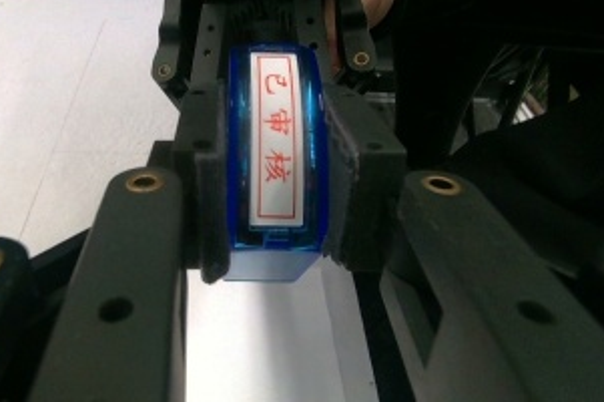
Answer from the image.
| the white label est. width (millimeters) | 13 |
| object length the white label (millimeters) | 46 |
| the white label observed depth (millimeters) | 111 |
